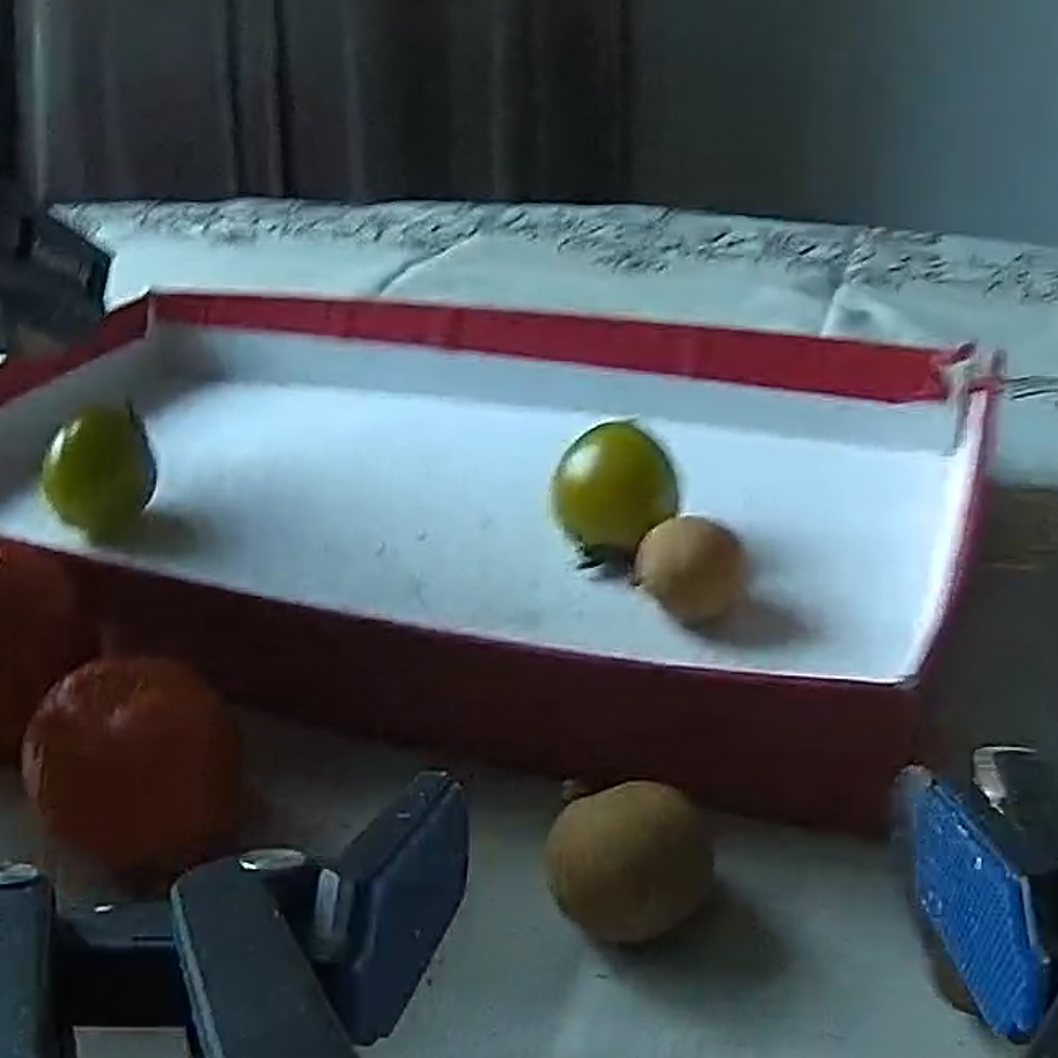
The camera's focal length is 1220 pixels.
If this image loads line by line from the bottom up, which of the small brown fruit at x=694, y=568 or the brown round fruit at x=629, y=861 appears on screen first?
The brown round fruit
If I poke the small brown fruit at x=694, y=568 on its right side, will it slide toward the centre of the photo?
Yes
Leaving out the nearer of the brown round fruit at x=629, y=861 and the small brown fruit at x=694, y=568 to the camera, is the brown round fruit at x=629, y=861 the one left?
No
